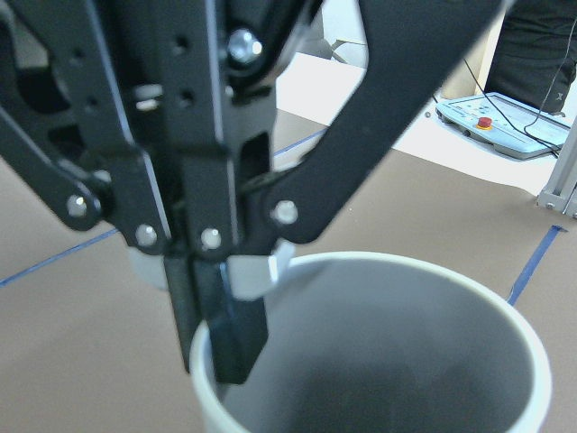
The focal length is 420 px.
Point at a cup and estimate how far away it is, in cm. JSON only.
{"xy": [385, 343], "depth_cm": 14.6}
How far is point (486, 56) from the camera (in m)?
1.12
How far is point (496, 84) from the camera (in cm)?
131.5
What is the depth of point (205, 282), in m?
0.11
